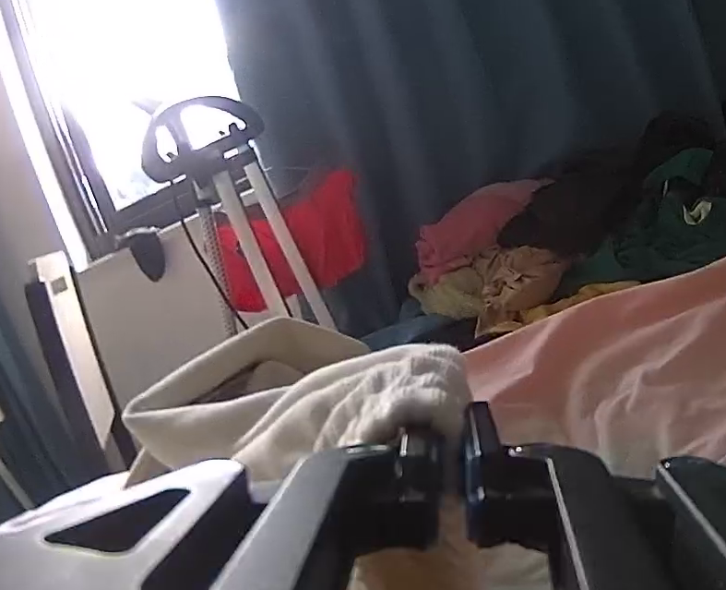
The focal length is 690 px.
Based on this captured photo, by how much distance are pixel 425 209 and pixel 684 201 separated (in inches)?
26.98

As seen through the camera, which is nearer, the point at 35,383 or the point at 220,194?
the point at 220,194

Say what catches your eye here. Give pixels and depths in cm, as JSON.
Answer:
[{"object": "exercise machine", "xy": [236, 198], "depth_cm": 120.2}]

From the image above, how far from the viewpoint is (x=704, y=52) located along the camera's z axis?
1477 millimetres

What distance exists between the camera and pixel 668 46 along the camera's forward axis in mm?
1503

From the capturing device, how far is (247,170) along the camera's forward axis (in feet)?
4.395

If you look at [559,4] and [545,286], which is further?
[559,4]

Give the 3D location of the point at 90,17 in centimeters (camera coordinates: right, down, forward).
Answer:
(-85.8, -83.0, 187.1)

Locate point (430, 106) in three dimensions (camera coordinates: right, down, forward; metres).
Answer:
(0.162, -0.465, 1.647)

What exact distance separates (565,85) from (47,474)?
1.827 m

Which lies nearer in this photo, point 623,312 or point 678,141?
point 623,312

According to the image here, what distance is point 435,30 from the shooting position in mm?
1585

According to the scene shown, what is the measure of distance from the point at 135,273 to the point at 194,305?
0.205 metres

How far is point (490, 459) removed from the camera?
0.336 ft

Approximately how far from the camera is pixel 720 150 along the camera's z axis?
47.46 inches

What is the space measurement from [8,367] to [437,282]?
135.3 centimetres

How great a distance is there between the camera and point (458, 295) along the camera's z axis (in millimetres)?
1412

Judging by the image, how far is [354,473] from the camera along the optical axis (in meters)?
0.097
